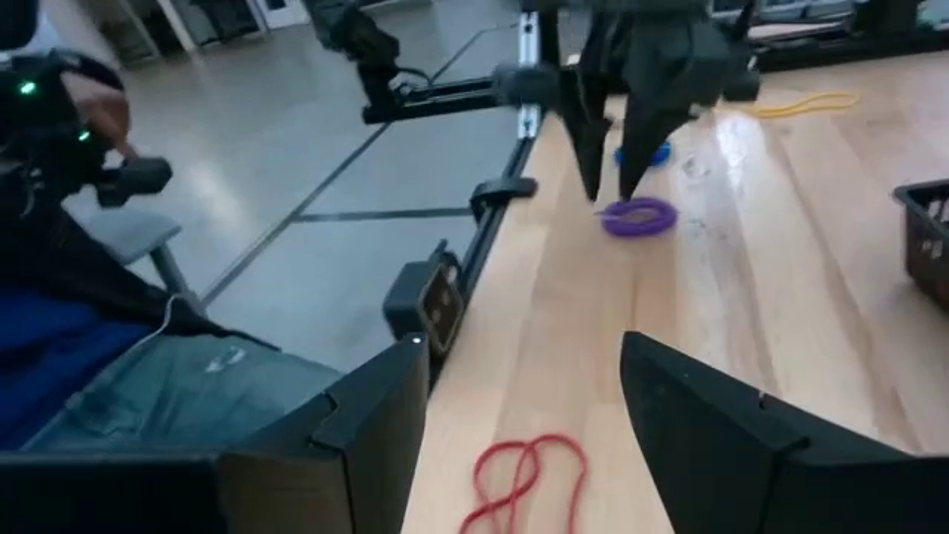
The off-center distance of the black basket seen at (924, 198) from the gripper centerline is 0.23 m right.
The black basket seen at (924, 198) lies ahead of the gripper tips, along the gripper axis, by 0.15 m.
